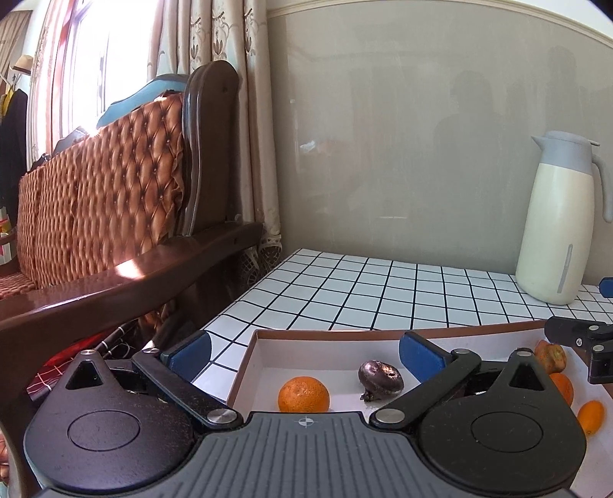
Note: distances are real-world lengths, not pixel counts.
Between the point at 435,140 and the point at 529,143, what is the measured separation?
0.623 feet

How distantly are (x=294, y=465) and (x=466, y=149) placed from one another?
54.2 cm

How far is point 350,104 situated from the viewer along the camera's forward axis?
483 millimetres

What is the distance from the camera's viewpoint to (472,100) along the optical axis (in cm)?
39.0

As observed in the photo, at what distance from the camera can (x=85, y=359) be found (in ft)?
0.24

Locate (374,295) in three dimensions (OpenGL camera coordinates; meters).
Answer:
(0.097, -0.045, -0.403)

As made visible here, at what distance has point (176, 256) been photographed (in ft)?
1.24

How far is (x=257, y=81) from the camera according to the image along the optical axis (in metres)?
0.48

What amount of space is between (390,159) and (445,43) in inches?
10.65

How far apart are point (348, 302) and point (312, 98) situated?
403 millimetres

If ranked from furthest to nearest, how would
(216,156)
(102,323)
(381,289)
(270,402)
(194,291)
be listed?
(216,156)
(194,291)
(381,289)
(102,323)
(270,402)

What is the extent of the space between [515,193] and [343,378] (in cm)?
45.7

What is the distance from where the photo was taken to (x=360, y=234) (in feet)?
1.86

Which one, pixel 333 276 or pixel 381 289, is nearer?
pixel 381 289

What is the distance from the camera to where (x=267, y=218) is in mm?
587

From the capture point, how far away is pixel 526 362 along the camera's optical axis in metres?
0.07

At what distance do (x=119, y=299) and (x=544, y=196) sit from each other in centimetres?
58.8

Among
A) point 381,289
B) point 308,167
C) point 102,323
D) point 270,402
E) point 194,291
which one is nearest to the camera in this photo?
point 270,402

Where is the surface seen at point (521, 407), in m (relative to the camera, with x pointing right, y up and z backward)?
(0.056, -0.038, -0.052)

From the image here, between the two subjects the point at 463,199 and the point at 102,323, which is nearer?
the point at 102,323

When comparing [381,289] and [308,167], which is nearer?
[381,289]

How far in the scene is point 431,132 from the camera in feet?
1.47

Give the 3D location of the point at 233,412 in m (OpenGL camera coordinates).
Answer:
(-0.018, -0.037, -0.063)
